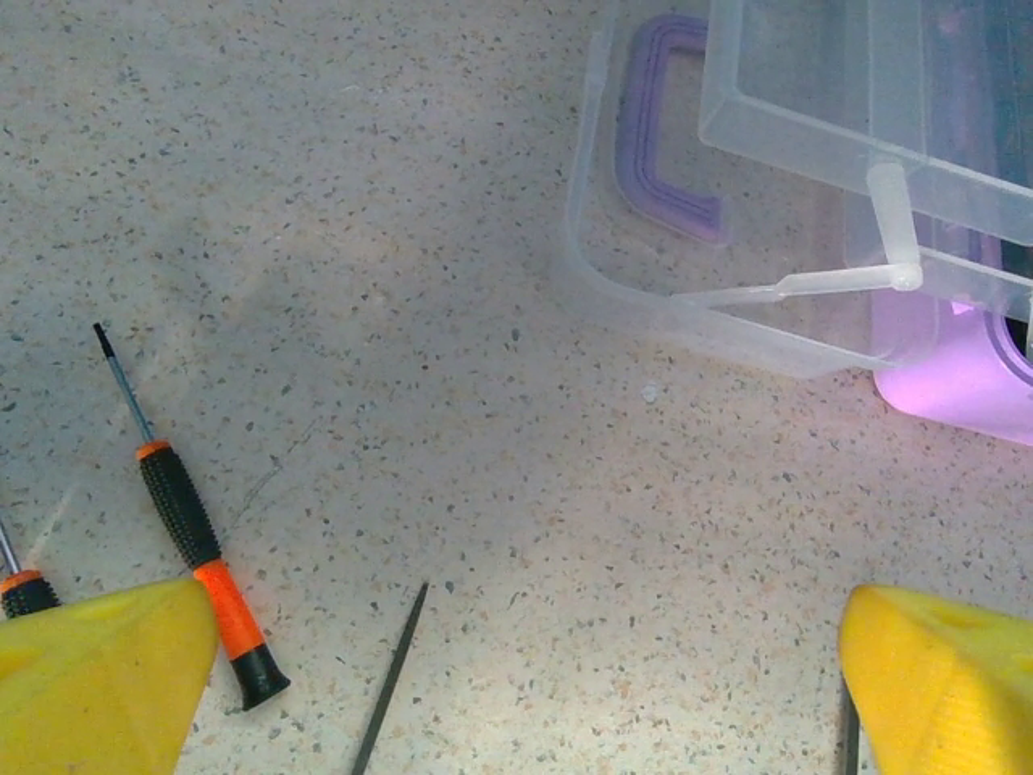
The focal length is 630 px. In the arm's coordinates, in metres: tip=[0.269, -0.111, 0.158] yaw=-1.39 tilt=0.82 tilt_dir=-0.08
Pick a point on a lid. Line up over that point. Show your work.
Lid: at (775, 210)
Where the gripper would land: (420, 599)
Offset right in the picture ≈ 0.170 m
Offset up in the picture ≈ 0.189 m
Picture right, in the arm's axes = (cos(yaw), sin(yaw)) = (cos(-1.39), sin(-1.39)) = (0.180, -0.984)
Picture up, in the arm's axes = (-sin(yaw), cos(yaw)) = (0.984, 0.180)
Move = offset right * picture right + offset up * picture up = 0.170 * (0.180, -0.984) + 0.189 * (0.984, 0.180) = (0.217, -0.133) m
Goal = tip + move = (0.269, -0.111) + (0.217, -0.133) = (0.486, -0.244) m
Distance to move = sqrt(0.217^2 + (-0.133)^2) = 0.255 m
Already lined up (within 0.02 m)? 0.255 >= 0.02, so no
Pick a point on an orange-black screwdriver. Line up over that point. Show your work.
Orange-black screwdriver: at (194, 533)
Where the gripper would land: (420, 599)
Offset right in the picture ≈ -0.077 m
Offset up in the picture ≈ 0.021 m
Picture right, in the arm's axes = (cos(yaw), sin(yaw)) = (cos(-1.39), sin(-1.39)) = (0.180, -0.984)
Picture up, in the arm's axes = (-sin(yaw), cos(yaw)) = (0.984, 0.180)
Move = offset right * picture right + offset up * picture up = -0.077 * (0.180, -0.984) + 0.021 * (0.984, 0.180) = (0.007, 0.080) m
Goal = tip + move = (0.269, -0.111) + (0.007, 0.080) = (0.276, -0.031) m
Distance to move = sqrt(0.007^2 + 0.080^2) = 0.080 m
Already lined up (within 0.02 m)? 0.080 >= 0.02, so no
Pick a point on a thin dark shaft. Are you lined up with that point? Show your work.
Thin dark shaft: at (393, 678)
Where the gripper would land: (420, 599)
Offset right in the picture ≈ -0.009 m
Offset up in the picture ≈ -0.026 m
Picture right, in the arm's axes = (cos(yaw), sin(yaw)) = (cos(-1.39), sin(-1.39)) = (0.180, -0.984)
Picture up, in the arm's axes = (-sin(yaw), cos(yaw)) = (0.984, 0.180)
Move = offset right * picture right + offset up * picture up = -0.009 * (0.180, -0.984) + (-0.026) * (0.984, 0.180) = (-0.027, 0.004) m
Goal = tip + move = (0.269, -0.111) + (-0.027, 0.004) = (0.242, -0.107) m
Distance to move = sqrt((-0.027)^2 + 0.004^2) = 0.027 m
Lined up (within 0.02 m)? 0.027 >= 0.02, so no
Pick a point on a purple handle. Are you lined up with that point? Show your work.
Purple handle: at (670, 129)
Where the gripper would land: (420, 599)
Offset right in the picture ≈ 0.114 m
Offset up in the picture ≈ 0.227 m
Picture right, in the arm's axes = (cos(yaw), sin(yaw)) = (cos(-1.39), sin(-1.39)) = (0.180, -0.984)
Picture up, in the arm's axes = (-sin(yaw), cos(yaw)) = (0.984, 0.180)
Move = offset right * picture right + offset up * picture up = 0.114 * (0.180, -0.984) + 0.227 * (0.984, 0.180) = (0.244, -0.071) m
Goal = tip + move = (0.269, -0.111) + (0.244, -0.071) = (0.513, -0.182) m
Distance to move = sqrt(0.244^2 + (-0.071)^2) = 0.254 m
Lined up (within 0.02 m)? 0.254 >= 0.02, so no
